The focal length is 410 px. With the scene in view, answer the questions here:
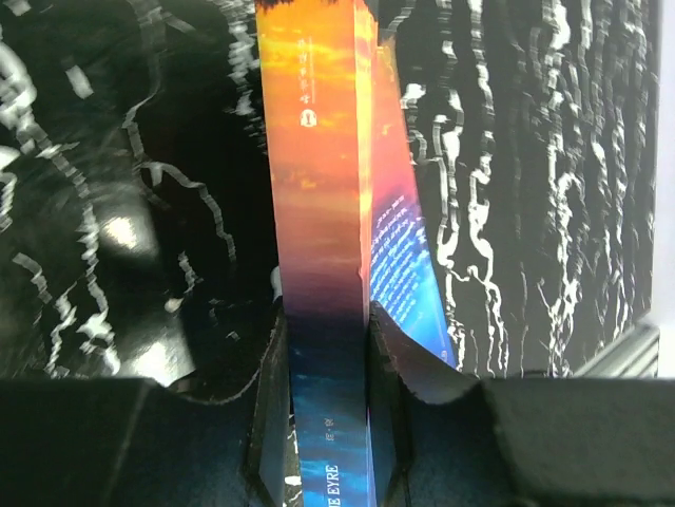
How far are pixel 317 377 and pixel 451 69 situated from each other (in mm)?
243

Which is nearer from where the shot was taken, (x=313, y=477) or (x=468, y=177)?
(x=313, y=477)

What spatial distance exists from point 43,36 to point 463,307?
0.938 ft

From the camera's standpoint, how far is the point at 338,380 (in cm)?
12.1

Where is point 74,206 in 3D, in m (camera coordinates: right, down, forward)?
(-0.102, -0.020, 0.157)

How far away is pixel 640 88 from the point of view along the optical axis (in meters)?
0.485

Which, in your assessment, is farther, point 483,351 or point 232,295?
point 483,351

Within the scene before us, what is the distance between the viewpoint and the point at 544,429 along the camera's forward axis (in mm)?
32

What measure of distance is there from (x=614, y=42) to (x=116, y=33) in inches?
19.11

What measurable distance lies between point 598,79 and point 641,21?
13.1 centimetres

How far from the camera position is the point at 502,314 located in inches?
13.66

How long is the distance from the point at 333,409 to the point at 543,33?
1.209 feet

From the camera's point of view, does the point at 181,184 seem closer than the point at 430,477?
No

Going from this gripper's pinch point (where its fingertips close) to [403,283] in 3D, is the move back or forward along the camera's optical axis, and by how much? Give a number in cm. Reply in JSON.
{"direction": "forward", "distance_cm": 6.0}

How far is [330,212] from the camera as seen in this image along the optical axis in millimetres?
102

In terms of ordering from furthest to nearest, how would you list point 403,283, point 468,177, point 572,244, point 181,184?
point 572,244
point 468,177
point 403,283
point 181,184

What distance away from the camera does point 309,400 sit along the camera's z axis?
12.5cm

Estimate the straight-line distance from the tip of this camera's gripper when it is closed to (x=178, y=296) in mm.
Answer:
78

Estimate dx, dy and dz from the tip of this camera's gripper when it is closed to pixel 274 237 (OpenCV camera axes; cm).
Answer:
(-3.1, -3.0, 6.1)

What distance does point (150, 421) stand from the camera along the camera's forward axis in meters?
0.033

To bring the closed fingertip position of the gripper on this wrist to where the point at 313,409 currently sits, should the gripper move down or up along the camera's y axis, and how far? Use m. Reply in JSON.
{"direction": "down", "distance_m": 0.027}

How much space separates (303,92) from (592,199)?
1.437 feet

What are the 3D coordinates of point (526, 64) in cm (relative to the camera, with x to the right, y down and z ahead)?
(15.4, -15.8, 33.4)

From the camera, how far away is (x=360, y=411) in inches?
4.94

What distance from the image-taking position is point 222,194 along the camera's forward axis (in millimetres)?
192

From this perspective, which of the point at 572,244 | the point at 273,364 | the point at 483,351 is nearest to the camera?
the point at 273,364

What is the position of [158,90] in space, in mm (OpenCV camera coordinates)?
(-76, -70, 171)
